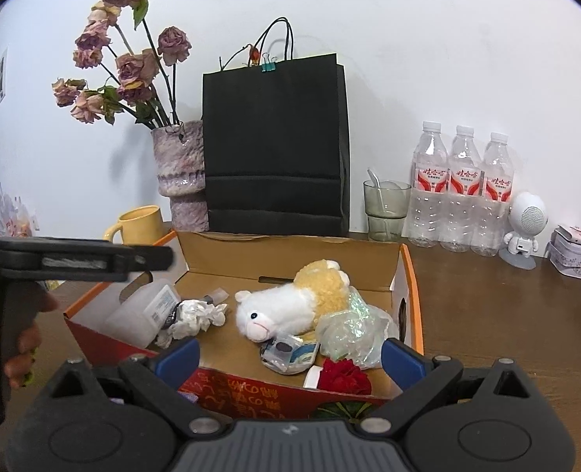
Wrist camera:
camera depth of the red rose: 0.196 m
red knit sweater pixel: Not in view
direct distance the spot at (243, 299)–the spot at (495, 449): 0.274 m
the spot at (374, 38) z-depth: 0.439 m
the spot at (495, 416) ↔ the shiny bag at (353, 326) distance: 0.189 m
